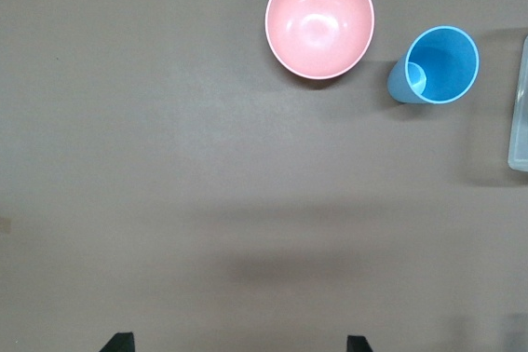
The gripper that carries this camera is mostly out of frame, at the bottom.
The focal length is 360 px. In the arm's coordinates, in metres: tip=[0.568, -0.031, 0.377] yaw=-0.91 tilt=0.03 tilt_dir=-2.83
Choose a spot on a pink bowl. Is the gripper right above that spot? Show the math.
Pink bowl: at (318, 26)
Where the gripper would land: (260, 215)
Gap right in the image ≈ 0.081 m
Gap up in the image ≈ 0.257 m
Image right, in the arm's axes = (cos(yaw), sin(yaw)) = (cos(-0.91), sin(-0.91)) = (0.614, -0.790)
Image up, in the arm's axes = (-sin(yaw), cos(yaw)) = (0.790, 0.614)
Move = gap right × image right + gap up × image up = 0.081 × (0.614, -0.790) + 0.257 × (0.790, 0.614) = (0.253, 0.094) m
Target = tip + move = (0.568, -0.031) + (0.253, 0.094) = (0.821, 0.063) m
Length of the move = √(0.253² + 0.094²) = 0.270 m
Lined up (within 0.02 m)? 0.270 ≥ 0.02, so no
